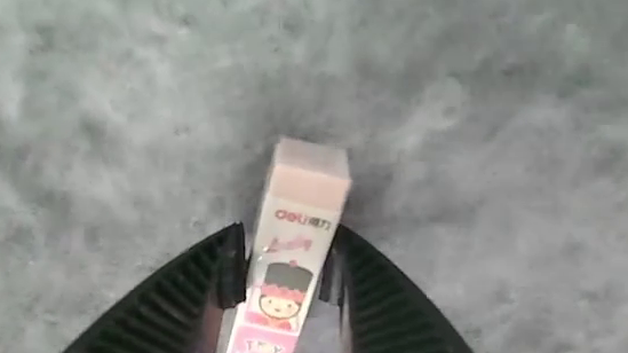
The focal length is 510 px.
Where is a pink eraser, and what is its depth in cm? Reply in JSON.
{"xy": [309, 181], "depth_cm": 10.0}
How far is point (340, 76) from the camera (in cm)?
10.9
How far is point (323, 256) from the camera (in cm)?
11.0
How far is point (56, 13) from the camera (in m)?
0.105
